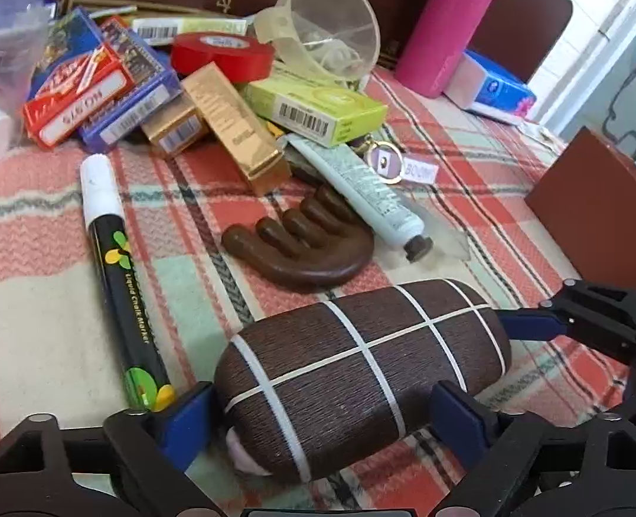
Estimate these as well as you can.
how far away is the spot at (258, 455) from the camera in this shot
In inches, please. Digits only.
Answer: 5.0
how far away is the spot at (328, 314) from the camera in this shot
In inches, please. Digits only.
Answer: 6.4
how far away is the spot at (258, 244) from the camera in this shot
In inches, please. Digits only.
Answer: 8.2
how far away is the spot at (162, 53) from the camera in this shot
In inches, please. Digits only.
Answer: 11.3
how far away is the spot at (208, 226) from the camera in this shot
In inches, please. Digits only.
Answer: 8.4
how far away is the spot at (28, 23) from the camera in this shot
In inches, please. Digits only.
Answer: 8.1
